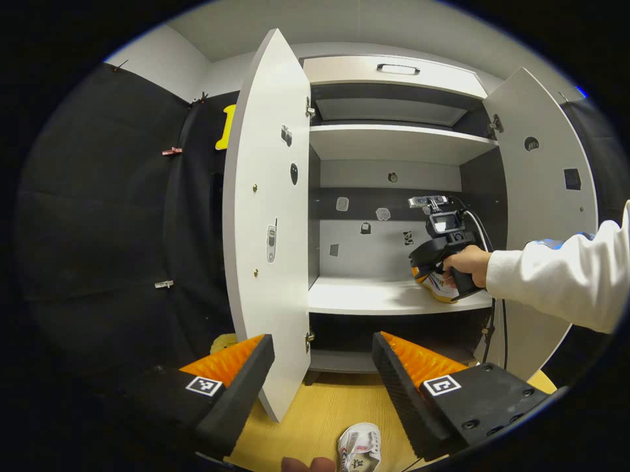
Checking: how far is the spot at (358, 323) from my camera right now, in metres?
0.651 m
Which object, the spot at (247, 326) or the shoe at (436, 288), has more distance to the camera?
The shoe at (436, 288)
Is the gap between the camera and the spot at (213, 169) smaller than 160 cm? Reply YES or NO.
YES
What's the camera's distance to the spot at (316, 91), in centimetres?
43.9 cm
